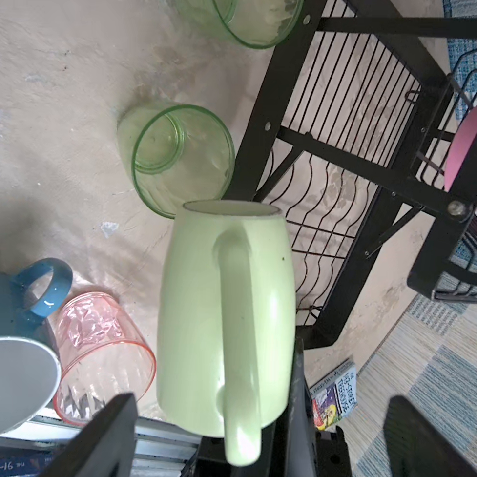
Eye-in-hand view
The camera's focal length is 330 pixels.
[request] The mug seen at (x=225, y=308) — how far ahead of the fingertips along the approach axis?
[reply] 4.6 centimeters.
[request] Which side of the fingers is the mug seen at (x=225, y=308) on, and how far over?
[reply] 1.6 centimeters to the left.
